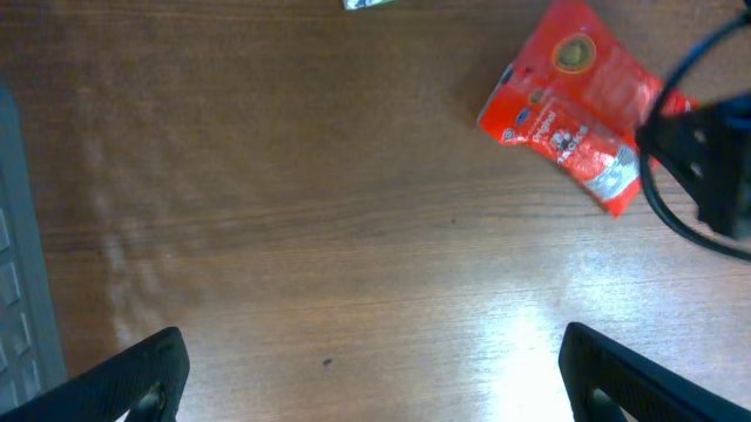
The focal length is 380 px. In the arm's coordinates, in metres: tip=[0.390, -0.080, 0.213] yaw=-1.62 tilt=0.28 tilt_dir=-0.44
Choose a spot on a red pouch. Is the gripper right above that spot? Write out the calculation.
Red pouch: at (572, 99)
Where the gripper would land: (345, 200)
Gap right in the image ≈ 0.166 m
Gap up in the image ≈ 0.081 m
Image right, in the arm's axes = (cos(yaw), sin(yaw)) = (cos(-1.62), sin(-1.62)) = (-0.049, -0.999)
Image up, in the arm's axes = (-sin(yaw), cos(yaw)) = (0.999, -0.049)
Move = gap right × image right + gap up × image up = 0.166 × (-0.049, -0.999) + 0.081 × (0.999, -0.049) = (0.073, -0.170) m
New position = tip + move = (0.390, -0.080) + (0.073, -0.170) = (0.463, -0.250) m
Distance to move = √(0.073² + (-0.170)²) = 0.185 m
Lined up (within 0.02 m)? 0.185 ≥ 0.02, so no
